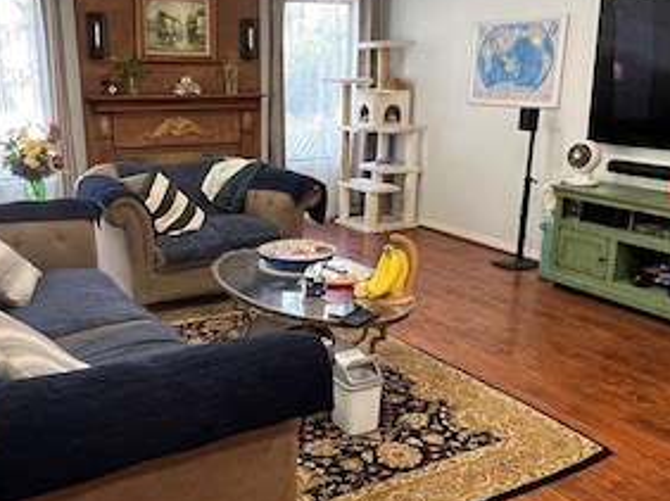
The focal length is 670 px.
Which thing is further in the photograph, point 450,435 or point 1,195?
point 1,195

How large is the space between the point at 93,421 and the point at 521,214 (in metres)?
4.34

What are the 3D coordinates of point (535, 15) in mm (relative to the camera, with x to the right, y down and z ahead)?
(1452, -1729, 5167)

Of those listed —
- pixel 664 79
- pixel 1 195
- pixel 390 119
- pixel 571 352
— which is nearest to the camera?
pixel 571 352

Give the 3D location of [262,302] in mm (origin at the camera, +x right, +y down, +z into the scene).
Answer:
(-307, 216, 2726)

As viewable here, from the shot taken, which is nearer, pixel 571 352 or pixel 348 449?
pixel 348 449

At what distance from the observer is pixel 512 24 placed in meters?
5.34

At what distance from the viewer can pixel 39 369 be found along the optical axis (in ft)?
5.04

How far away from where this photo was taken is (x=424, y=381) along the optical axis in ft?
10.3

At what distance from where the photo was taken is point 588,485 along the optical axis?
2.44 metres

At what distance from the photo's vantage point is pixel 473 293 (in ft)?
14.8

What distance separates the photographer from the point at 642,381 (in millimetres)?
3307

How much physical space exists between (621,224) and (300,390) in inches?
128

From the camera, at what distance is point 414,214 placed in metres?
6.48

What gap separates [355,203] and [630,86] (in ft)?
9.14

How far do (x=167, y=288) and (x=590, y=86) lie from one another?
3.19 metres

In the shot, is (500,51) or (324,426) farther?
(500,51)

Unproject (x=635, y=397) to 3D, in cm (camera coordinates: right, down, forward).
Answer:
(133, 67, 313)

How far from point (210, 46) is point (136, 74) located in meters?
0.71

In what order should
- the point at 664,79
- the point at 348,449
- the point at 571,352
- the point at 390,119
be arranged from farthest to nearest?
the point at 390,119
the point at 664,79
the point at 571,352
the point at 348,449

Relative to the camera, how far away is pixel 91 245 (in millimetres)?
3419

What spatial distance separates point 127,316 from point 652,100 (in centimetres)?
348

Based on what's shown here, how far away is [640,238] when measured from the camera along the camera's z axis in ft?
13.5
